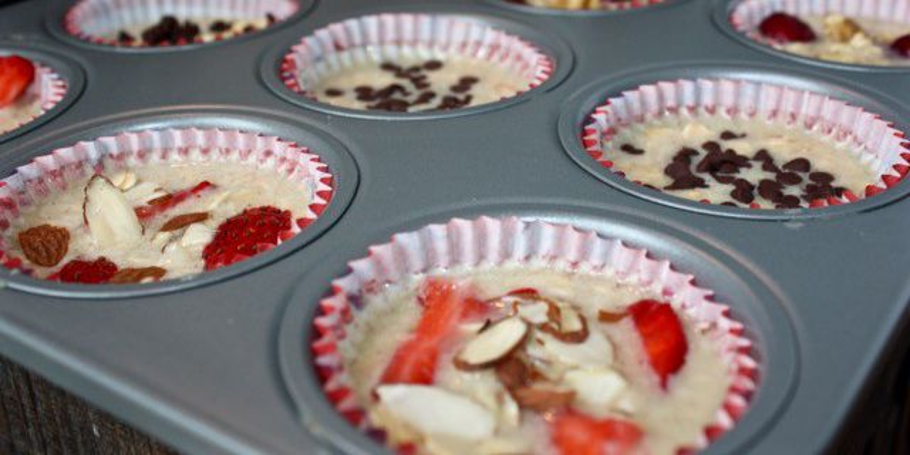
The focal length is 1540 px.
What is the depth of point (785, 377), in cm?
24.1
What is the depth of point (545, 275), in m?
0.284
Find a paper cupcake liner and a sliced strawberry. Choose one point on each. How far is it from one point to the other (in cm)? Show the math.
Paper cupcake liner: at (408, 41), depth ≈ 40.0 cm
Sliced strawberry: at (431, 332), depth ≈ 26.7 cm
Offset in the image plane ≈ 6.7 cm
Depth offset = 40.0 - 26.7 = 13.3 cm
Total distance = √(offset in the image plane² + depth offset²) = √(6.7² + 13.3²) = 14.9 cm
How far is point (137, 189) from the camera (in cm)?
31.9
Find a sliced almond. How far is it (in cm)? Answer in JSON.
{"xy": [437, 411], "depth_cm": 24.5}
